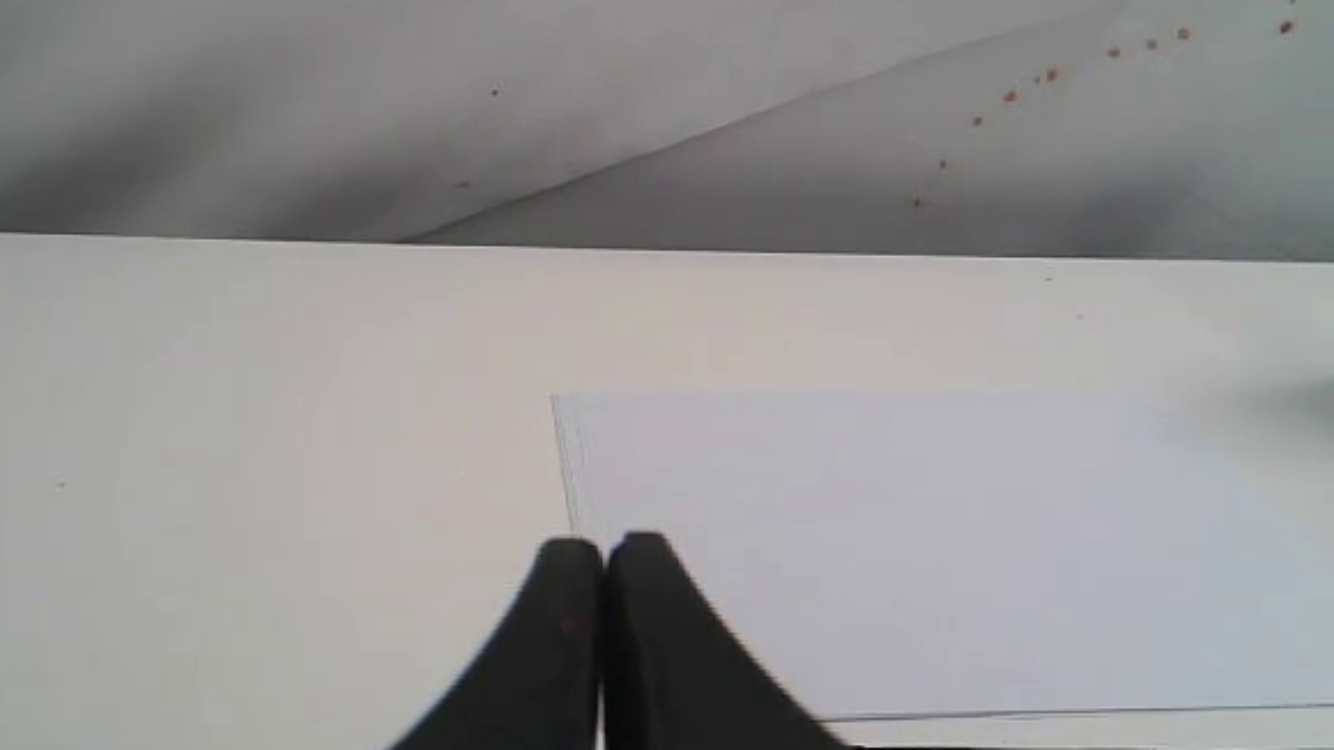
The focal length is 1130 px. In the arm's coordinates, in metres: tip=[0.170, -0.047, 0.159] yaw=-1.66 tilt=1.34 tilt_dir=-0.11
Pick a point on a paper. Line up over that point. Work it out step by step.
Paper: pixel (944, 546)
Where the gripper would land: below the picture
Offset right in the picture ≈ 0.160 m
Offset up in the picture ≈ 0.262 m
Picture right, in the arm's axes = (cos(yaw), sin(yaw)) = (cos(-1.66), sin(-1.66)) = (-0.089, -0.996)
Picture up, in the arm's axes = (-sin(yaw), cos(yaw)) = (0.996, -0.089)
Move = offset right * picture right + offset up * picture up = 0.160 * (-0.089, -0.996) + 0.262 * (0.996, -0.089) = (0.247, -0.183) m
New position = tip + move = (0.170, -0.047) + (0.247, -0.183) = (0.417, -0.230) m
Length of the move = sqrt(0.247^2 + (-0.183)^2) = 0.307 m
Lined up already (within 0.02 m)? 0.307 >= 0.02, so no
